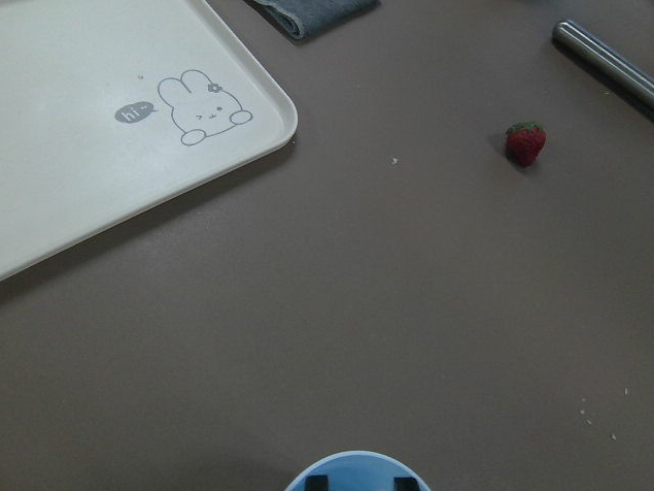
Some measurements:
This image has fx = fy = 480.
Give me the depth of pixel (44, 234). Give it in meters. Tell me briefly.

From the viewpoint of this photo, pixel (44, 234) is 0.287 m away.

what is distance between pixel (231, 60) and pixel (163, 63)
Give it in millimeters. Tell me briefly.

Pixel (231, 60) and pixel (163, 63) sit about 53 mm from each other.

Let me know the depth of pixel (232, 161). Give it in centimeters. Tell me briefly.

Measured from the camera, pixel (232, 161) is 34.4 cm away.

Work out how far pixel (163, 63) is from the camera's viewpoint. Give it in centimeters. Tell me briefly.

Looking through the camera, pixel (163, 63) is about 37.1 cm away.

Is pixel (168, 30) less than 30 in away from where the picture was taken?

yes

